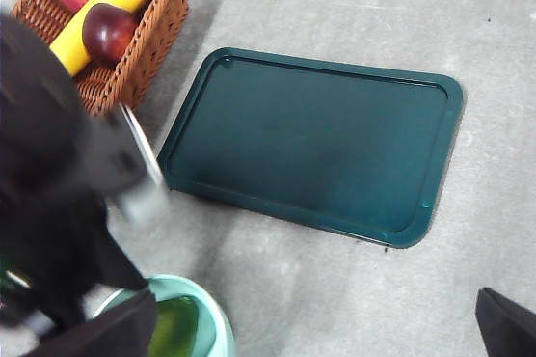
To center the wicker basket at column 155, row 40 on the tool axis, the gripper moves seventeen centimetres to the left and six centimetres up.
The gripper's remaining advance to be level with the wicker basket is thirty-nine centimetres.
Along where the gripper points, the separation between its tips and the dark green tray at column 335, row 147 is twenty-eight centimetres.
